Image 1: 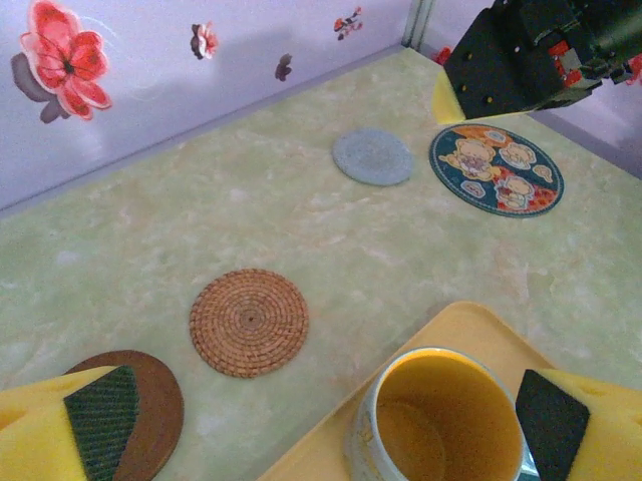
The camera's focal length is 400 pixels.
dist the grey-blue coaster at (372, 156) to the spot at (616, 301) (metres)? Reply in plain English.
Around 0.321 meters.
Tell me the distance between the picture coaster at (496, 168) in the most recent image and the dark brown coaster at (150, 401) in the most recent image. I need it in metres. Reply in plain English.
Roughly 0.488 meters in a straight line.
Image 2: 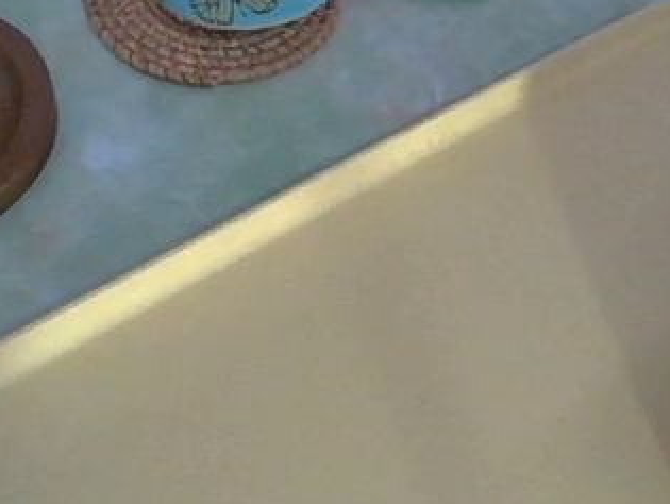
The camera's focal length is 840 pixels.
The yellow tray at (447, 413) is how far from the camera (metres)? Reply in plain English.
0.263 meters from the camera.
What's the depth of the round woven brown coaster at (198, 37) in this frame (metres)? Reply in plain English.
0.331 meters, roughly.
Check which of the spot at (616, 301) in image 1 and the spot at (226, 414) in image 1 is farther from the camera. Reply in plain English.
The spot at (616, 301) in image 1 is further.
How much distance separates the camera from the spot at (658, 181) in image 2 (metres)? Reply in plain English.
I'd say 0.320 meters.
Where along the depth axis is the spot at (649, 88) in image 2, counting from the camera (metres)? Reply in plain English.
It's about 0.345 meters away.
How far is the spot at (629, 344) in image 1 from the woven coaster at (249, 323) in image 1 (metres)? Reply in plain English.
Roughly 0.376 meters.
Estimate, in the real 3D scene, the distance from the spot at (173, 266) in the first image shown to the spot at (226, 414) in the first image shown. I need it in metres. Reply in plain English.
Approximately 0.156 meters.
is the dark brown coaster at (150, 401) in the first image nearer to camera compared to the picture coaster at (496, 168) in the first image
Yes.
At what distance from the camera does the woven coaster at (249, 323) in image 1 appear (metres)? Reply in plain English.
That's 0.360 meters.
